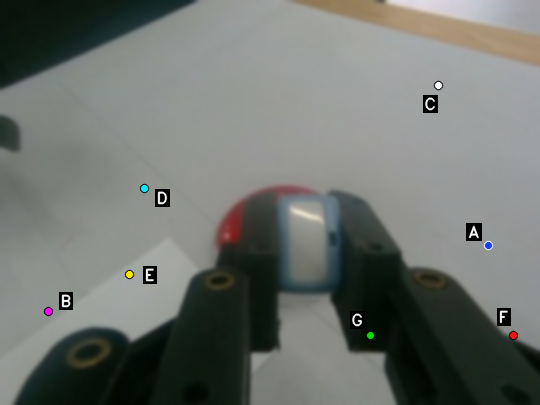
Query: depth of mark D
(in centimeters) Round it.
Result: Close to 28 centimeters.
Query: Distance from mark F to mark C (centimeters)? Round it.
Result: Around 22 centimeters, point to point.
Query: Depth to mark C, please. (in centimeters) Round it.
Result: It's roughly 32 centimeters from the lens.
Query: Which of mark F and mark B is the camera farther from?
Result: Mark B, by depth.
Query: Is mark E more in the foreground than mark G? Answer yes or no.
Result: No
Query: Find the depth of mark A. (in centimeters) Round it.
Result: Around 21 centimeters.
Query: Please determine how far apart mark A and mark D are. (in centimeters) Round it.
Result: Straight line: 24 centimeters.
